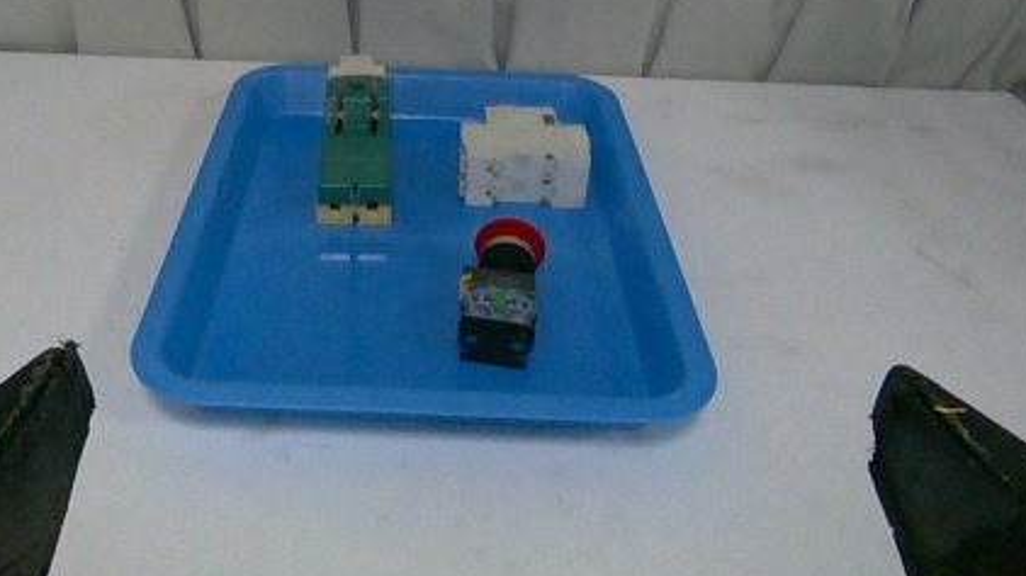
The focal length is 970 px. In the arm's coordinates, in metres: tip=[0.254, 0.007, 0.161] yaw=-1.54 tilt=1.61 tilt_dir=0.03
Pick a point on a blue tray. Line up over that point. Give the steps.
Blue tray: pixel (278, 309)
Spot straight below the gripper: below the picture
Error right in the picture ≈ -0.054 m
Error up in the picture ≈ 0.328 m
Picture right, in the arm's axes = (cos(yaw), sin(yaw)) = (cos(-1.54), sin(-1.54)) = (0.031, -1.000)
Picture up, in the arm's axes = (-sin(yaw), cos(yaw)) = (1.000, 0.031)
Move = error right × picture right + error up × picture up = -0.054 × (0.031, -1.000) + 0.328 × (1.000, 0.031) = (0.326, 0.064) m
Target = tip + move = (0.254, 0.007) + (0.326, 0.064) = (0.580, 0.071) m
Distance to move = √(0.326² + 0.064²) = 0.332 m
Lined up before moving (within 0.02 m)? 0.332 ≥ 0.02, so no
